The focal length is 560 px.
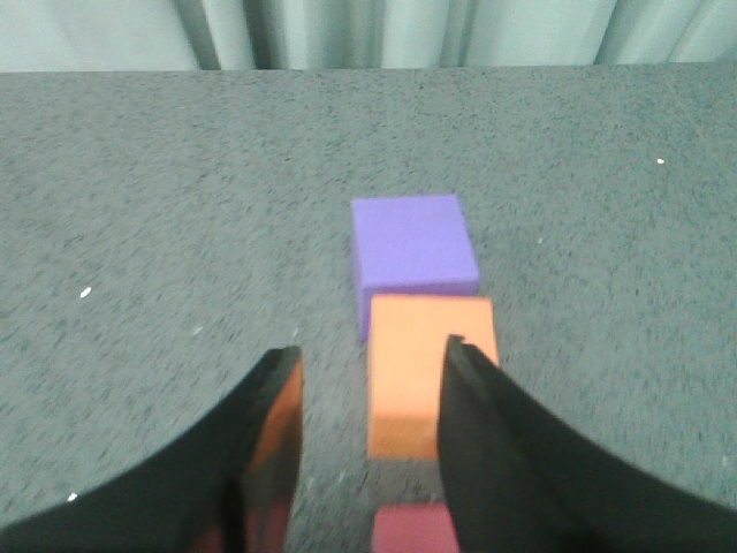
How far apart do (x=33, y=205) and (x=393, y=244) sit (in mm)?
255

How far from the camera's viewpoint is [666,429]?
0.303 meters

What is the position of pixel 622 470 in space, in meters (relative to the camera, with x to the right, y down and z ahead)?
(0.031, 0.027, 0.069)

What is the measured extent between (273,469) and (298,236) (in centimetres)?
29.4

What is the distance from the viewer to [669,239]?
0.385m

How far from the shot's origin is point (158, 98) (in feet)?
1.498

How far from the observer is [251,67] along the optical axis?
0.499 metres

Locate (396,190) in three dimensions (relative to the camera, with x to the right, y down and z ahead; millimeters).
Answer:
(20, -43, 404)

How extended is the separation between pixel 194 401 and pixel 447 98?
1.020ft

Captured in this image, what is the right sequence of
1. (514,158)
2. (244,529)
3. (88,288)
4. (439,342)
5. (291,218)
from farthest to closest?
(514,158) > (291,218) > (88,288) > (439,342) > (244,529)

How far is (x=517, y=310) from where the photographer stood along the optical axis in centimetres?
34.5

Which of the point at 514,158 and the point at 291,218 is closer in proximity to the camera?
the point at 291,218

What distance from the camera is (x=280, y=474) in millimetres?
91

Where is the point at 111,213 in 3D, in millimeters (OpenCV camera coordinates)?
(-173, -25, 381)

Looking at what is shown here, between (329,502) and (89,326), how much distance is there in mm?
171

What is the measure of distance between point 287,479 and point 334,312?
244 mm

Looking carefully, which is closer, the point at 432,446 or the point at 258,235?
the point at 432,446

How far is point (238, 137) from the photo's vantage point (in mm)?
433

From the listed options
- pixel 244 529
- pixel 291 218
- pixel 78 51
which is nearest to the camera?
pixel 244 529

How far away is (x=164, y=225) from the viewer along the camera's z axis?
1.237 feet

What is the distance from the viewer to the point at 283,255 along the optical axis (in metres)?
0.365

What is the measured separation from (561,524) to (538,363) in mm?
276
